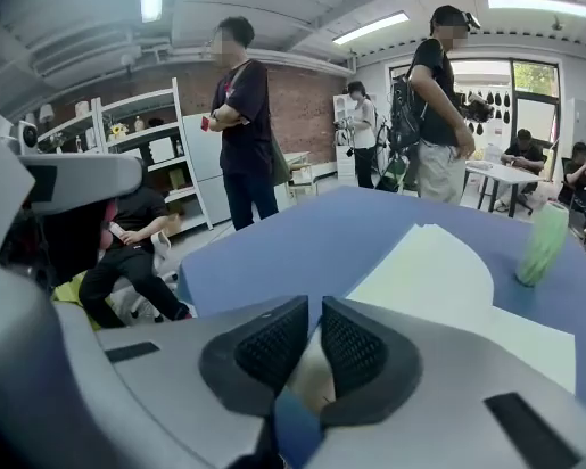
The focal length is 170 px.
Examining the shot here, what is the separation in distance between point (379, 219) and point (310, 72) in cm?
423.7

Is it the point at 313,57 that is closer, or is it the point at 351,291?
the point at 351,291

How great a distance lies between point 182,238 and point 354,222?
2623 mm

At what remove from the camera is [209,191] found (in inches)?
89.47

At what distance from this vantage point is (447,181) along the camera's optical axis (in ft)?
2.027

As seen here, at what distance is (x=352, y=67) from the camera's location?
2.782 meters

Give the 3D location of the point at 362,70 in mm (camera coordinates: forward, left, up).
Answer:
(2802, -1571, 3936)

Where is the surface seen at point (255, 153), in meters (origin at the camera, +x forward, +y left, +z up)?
(0.895, 0.220, 0.449)

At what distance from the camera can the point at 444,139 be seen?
54.1 cm

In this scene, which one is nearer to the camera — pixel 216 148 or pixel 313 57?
pixel 216 148

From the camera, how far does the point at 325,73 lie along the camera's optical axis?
2941mm

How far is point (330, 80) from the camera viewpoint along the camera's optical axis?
3078 millimetres

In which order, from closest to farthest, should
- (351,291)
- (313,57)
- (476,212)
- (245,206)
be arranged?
(351,291), (476,212), (245,206), (313,57)

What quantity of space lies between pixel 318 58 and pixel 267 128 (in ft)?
12.688

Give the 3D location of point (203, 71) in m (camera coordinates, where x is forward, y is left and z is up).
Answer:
(1.907, 1.554, 2.518)

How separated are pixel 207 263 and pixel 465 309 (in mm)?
436

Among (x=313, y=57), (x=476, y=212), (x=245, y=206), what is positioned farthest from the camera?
(x=313, y=57)

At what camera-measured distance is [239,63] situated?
67.6 cm

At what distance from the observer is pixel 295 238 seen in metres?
0.374

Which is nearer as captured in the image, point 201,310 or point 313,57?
point 201,310

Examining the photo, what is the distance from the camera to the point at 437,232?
0.925ft

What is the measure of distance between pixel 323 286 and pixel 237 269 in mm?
163

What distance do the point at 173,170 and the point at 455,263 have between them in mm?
2801
